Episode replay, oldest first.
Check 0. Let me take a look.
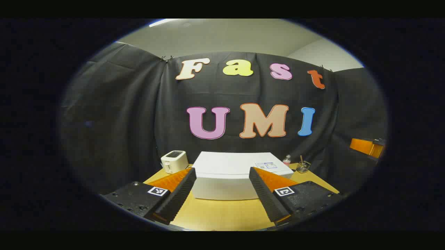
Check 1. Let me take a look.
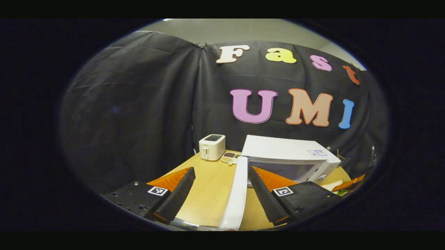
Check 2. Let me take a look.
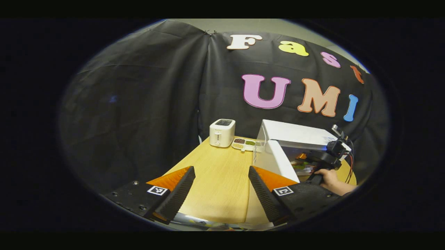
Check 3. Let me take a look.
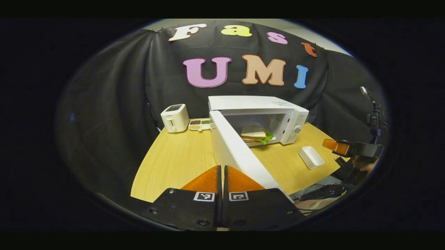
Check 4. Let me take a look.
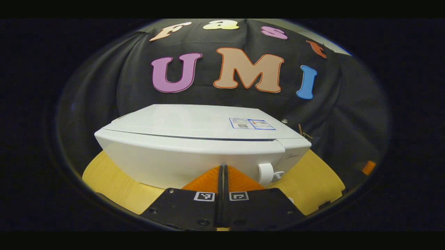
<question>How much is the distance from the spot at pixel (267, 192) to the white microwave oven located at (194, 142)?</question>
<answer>11.3 centimeters</answer>
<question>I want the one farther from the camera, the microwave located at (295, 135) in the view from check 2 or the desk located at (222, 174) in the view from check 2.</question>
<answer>the desk</answer>
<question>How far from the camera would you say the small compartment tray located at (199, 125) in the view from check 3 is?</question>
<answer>69.8 centimeters</answer>
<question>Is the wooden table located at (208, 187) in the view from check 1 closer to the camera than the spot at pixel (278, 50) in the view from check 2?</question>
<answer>yes</answer>
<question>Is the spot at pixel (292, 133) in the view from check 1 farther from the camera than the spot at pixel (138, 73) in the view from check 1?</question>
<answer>yes</answer>
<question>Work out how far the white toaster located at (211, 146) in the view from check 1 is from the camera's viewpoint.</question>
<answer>62.6 centimeters</answer>
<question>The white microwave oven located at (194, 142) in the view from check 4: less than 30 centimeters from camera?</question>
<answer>yes</answer>
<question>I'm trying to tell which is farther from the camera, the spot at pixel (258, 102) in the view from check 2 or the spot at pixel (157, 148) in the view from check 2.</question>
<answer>the spot at pixel (258, 102) in the view from check 2</answer>
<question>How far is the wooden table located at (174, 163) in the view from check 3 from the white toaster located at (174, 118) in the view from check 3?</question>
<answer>28.5 centimeters</answer>
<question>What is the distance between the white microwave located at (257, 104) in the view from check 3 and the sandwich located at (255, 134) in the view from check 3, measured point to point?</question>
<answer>14.8 centimeters</answer>
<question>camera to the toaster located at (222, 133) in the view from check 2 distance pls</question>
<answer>59.9 centimeters</answer>
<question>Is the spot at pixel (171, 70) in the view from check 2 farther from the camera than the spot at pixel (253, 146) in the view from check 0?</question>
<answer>no</answer>
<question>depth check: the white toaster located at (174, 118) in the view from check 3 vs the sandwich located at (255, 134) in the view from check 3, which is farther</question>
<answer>the white toaster</answer>
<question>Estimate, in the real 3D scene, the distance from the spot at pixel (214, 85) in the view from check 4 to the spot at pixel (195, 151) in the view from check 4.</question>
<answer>44.8 centimeters</answer>
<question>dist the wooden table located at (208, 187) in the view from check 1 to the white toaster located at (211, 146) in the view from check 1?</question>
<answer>27.2 centimeters</answer>
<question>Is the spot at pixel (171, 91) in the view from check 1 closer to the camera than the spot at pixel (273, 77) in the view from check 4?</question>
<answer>no</answer>
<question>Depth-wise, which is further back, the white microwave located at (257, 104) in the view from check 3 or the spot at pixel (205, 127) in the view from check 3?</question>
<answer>the spot at pixel (205, 127) in the view from check 3</answer>
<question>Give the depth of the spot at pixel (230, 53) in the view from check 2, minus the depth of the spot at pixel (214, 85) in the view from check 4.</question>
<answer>12.7 centimeters</answer>
